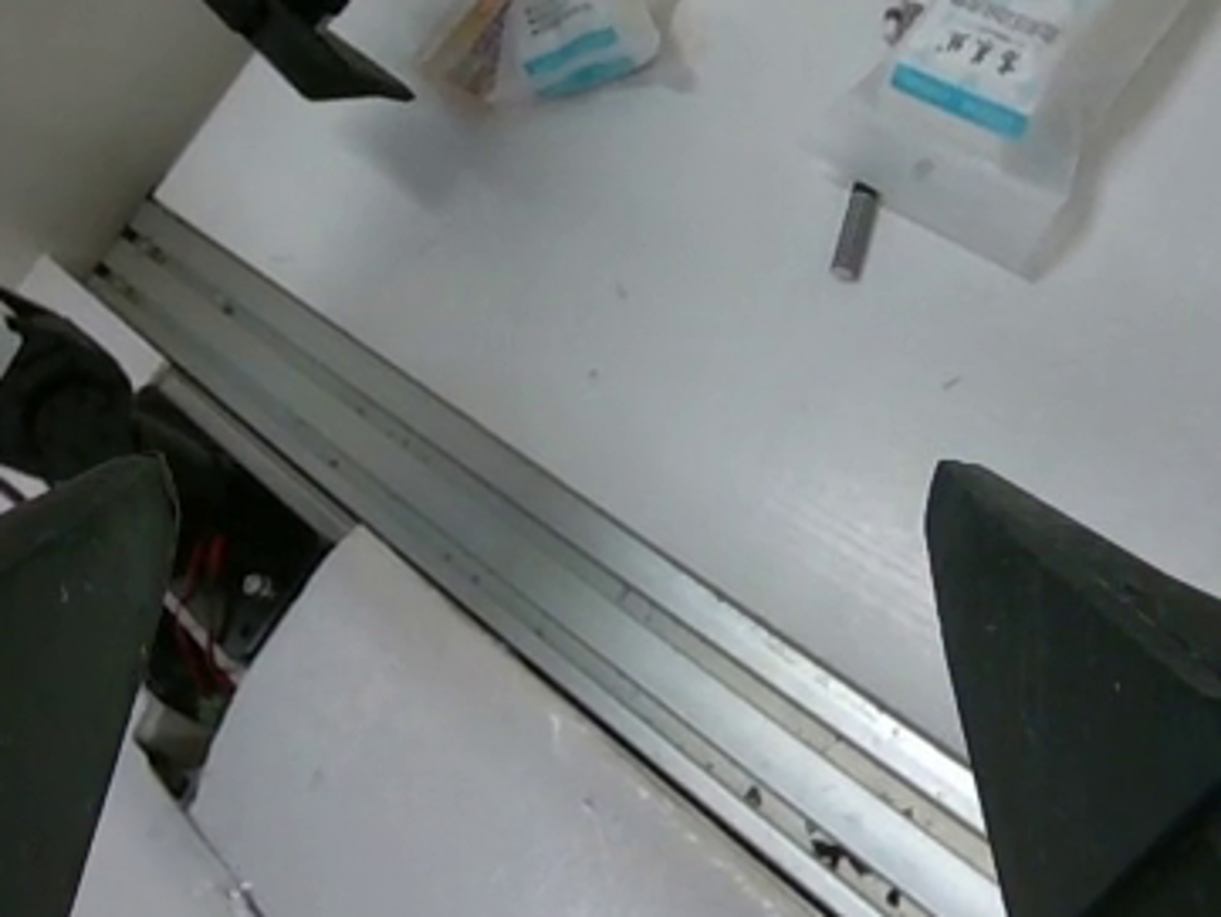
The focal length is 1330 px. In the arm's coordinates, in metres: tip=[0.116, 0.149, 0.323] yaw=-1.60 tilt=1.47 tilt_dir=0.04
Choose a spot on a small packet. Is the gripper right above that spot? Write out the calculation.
Small packet: at (965, 126)
Where the gripper would land: (1187, 901)
Gap right in the picture ≈ -0.013 m
Gap up in the picture ≈ 0.264 m
Picture right, in the arm's axes = (cos(yaw), sin(yaw)) = (cos(-1.60), sin(-1.60)) = (-0.029, -1.000)
Picture up, in the arm's axes = (-sin(yaw), cos(yaw)) = (1.000, -0.029)
Move = gap right × picture right + gap up × picture up = -0.013 × (-0.029, -1.000) + 0.264 × (1.000, -0.029) = (0.264, 0.005) m
Goal = tip + move = (0.116, 0.149) + (0.264, 0.005) = (0.380, 0.154) m
Length of the move = √(0.264² + 0.005²) = 0.264 m
Lined up (within 0.02 m)? 0.264 ≥ 0.02, so no
